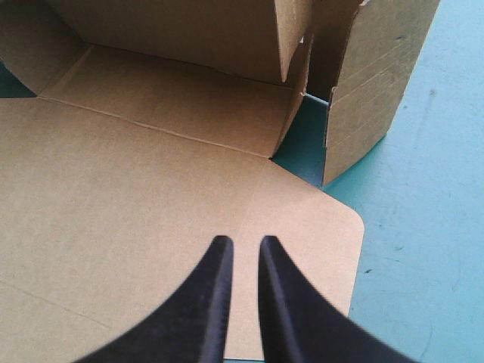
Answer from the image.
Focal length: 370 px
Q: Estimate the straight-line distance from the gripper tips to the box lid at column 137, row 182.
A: Approximately 24.6 cm
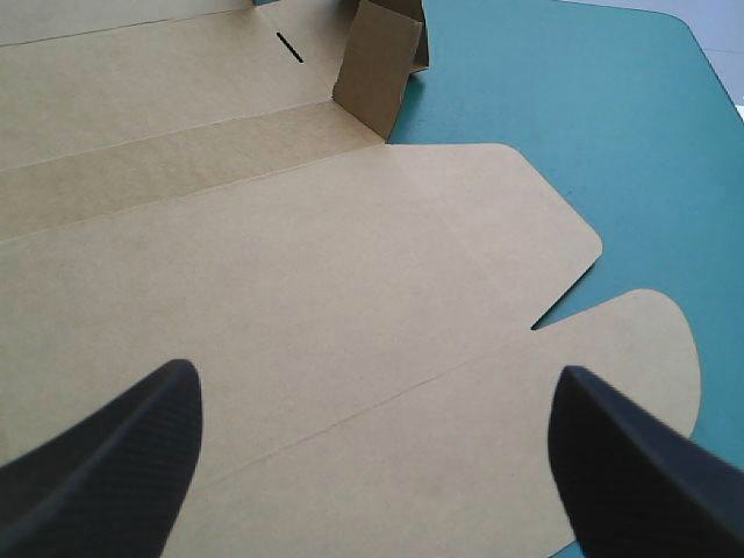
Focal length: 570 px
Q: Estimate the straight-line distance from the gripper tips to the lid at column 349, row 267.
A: Approximately 25.4 cm
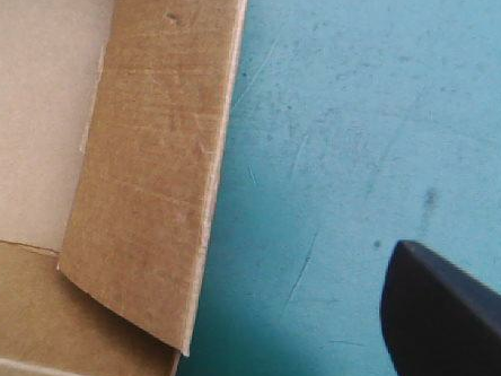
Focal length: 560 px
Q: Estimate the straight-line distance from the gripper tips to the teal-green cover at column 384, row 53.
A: Approximately 22.7 cm
